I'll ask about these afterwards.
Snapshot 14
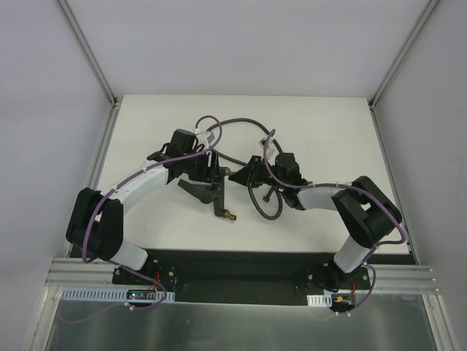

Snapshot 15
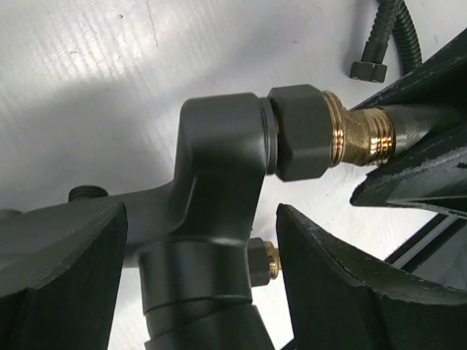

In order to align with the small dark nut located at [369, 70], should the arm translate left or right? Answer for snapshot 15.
right
